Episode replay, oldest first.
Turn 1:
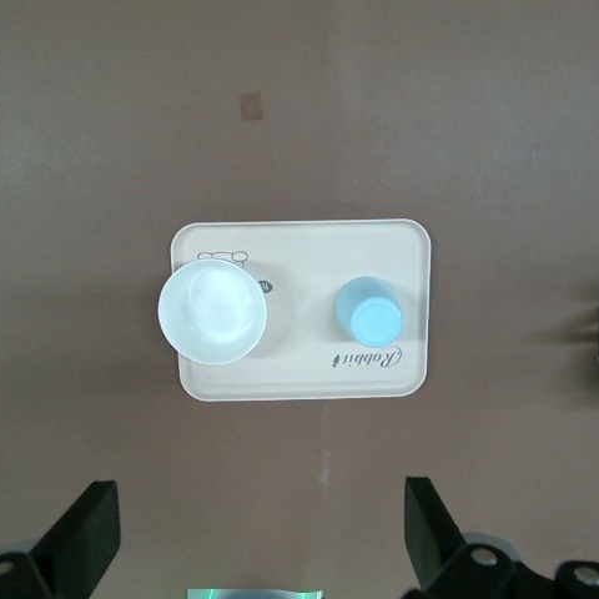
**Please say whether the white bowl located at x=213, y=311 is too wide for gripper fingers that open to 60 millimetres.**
Yes.

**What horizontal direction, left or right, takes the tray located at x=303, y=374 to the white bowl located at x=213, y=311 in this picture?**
left

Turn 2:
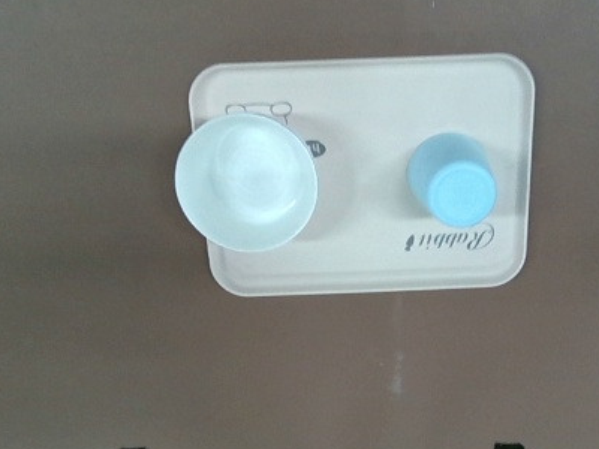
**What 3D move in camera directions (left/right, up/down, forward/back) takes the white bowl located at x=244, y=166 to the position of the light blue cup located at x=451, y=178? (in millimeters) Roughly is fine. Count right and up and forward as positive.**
(175, -18, -69)

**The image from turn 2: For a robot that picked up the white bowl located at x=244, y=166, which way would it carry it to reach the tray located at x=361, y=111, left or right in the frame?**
right

